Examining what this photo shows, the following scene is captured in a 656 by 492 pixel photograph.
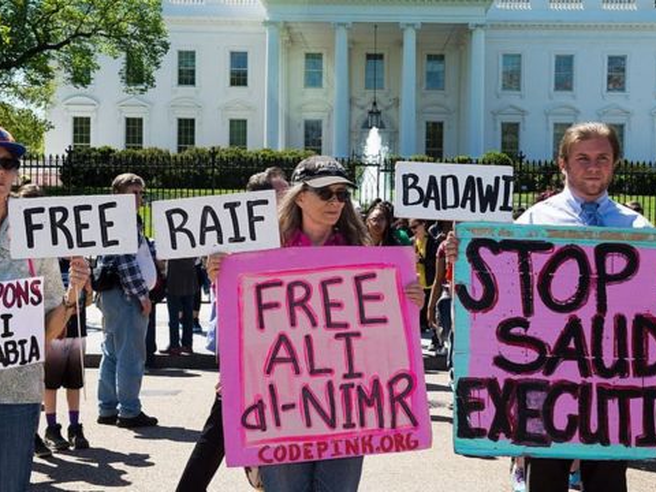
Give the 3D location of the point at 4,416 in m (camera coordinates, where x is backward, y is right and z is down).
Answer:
(-3.78, -1.18, 0.62)

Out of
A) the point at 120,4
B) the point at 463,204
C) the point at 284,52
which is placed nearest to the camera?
the point at 463,204

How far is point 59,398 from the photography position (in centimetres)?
890

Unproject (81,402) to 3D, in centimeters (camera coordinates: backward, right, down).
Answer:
(-894, -214, 136)

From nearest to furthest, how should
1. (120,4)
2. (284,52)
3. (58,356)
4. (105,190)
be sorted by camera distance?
(58,356) < (105,190) < (120,4) < (284,52)

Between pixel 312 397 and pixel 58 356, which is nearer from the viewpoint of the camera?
pixel 312 397

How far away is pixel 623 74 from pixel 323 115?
17025 mm

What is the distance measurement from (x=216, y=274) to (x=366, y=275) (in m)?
0.59

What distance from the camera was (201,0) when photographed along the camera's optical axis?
2270 inches

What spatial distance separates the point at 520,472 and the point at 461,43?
53.1 metres

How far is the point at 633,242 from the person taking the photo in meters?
3.88

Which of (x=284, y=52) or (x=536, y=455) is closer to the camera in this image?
(x=536, y=455)

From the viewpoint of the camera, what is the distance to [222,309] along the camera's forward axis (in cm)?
395

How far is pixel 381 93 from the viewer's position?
56551mm

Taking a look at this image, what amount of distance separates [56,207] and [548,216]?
6.77 feet

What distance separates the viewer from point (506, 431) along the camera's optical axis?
382 cm

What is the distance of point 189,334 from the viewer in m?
11.4

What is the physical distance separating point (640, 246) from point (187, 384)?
22.1 ft

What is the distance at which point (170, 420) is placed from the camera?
8187 millimetres

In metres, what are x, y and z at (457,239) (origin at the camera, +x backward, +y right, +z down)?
(-3.95, 0.50, -0.02)

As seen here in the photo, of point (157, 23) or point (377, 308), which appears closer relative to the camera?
point (377, 308)

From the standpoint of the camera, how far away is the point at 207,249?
417 centimetres

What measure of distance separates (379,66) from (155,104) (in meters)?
12.8
